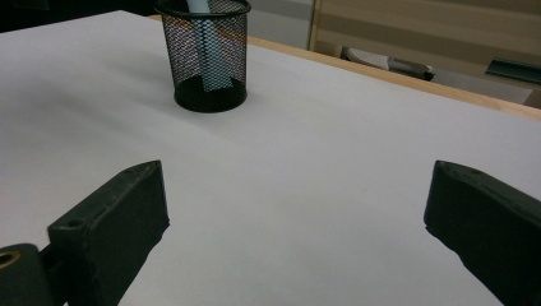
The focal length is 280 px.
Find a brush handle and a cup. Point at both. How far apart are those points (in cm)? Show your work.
Brush handle: at (208, 38), depth ≈ 24.9 cm
Cup: at (208, 60), depth ≈ 26.3 cm
Offset in the image plane ≈ 1.5 cm
Depth offset = 26.3 − 24.9 = 1.4 cm
Straight-line distance = √(offset in the image plane² + depth offset²) = √(1.5² + 1.4²) = 2.1 cm
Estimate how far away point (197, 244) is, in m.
0.18
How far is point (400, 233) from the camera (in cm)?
19.0
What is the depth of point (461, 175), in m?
0.08
